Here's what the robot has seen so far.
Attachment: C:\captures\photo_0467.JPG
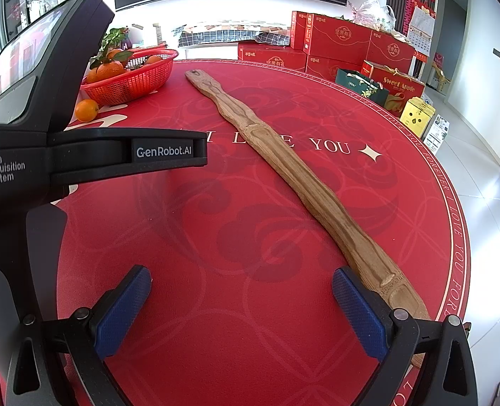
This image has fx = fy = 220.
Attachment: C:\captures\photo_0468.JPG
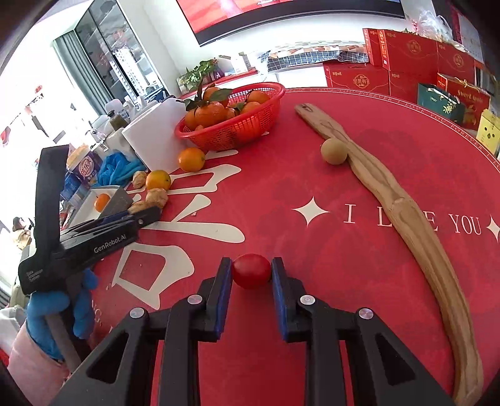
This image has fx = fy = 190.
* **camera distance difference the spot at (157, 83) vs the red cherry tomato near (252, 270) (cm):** 144.8
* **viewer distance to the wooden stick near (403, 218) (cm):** 10.5
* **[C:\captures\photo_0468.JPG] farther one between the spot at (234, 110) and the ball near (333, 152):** spot at (234, 110)
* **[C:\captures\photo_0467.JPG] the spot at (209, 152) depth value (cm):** 17.8
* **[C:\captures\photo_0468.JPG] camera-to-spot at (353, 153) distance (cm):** 15.8
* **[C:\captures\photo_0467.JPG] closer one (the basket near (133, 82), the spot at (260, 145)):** spot at (260, 145)
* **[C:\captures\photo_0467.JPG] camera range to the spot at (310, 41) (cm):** 98.2
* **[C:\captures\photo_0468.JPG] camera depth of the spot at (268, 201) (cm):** 16.8
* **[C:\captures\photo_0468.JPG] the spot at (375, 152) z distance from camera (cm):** 16.2
